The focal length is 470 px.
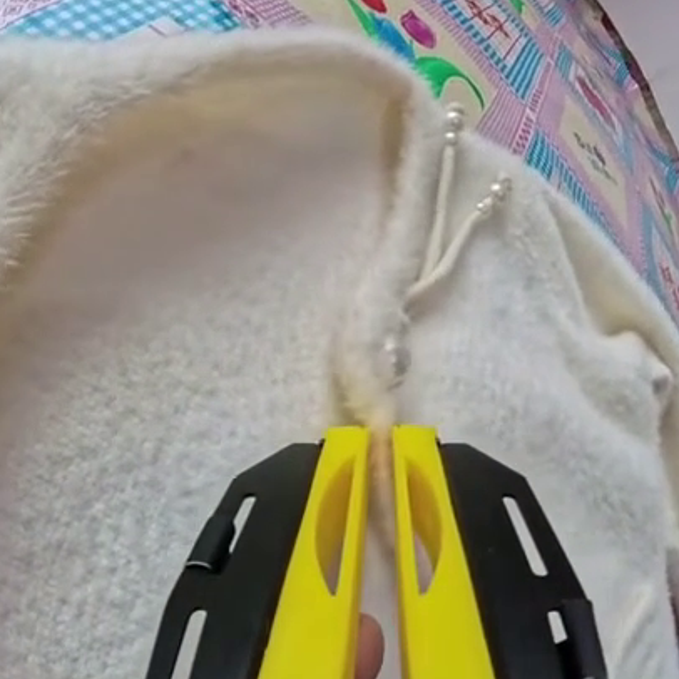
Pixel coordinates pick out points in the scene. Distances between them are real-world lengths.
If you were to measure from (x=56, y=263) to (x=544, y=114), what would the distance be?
0.52m

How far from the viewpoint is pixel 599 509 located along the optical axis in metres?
0.24

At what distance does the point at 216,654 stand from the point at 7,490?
0.08 metres

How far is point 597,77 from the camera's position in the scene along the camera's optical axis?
81.3 centimetres

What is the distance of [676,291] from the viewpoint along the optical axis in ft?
2.15

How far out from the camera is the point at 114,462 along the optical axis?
0.412 ft

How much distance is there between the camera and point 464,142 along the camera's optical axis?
26.0 cm

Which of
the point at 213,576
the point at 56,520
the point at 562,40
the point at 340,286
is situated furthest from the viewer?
the point at 562,40

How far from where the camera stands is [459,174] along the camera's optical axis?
0.831 ft

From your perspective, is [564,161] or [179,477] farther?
[564,161]

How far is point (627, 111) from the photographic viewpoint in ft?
2.94

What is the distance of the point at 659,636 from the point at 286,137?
41.4cm

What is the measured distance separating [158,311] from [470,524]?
0.12 meters

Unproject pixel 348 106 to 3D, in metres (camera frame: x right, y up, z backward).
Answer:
(0.003, 0.117, -0.225)

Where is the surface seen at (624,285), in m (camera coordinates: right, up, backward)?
(0.206, 0.048, -0.310)

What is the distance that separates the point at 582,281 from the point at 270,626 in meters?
0.32

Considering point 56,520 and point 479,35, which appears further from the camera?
point 479,35

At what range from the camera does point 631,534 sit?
0.25m

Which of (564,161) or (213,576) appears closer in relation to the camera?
(213,576)

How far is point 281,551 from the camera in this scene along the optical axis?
82 mm

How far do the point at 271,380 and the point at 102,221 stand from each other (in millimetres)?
78

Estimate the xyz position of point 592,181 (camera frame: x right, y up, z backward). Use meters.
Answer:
(0.295, 0.202, -0.510)

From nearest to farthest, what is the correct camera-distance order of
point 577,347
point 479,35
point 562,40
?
point 577,347, point 479,35, point 562,40
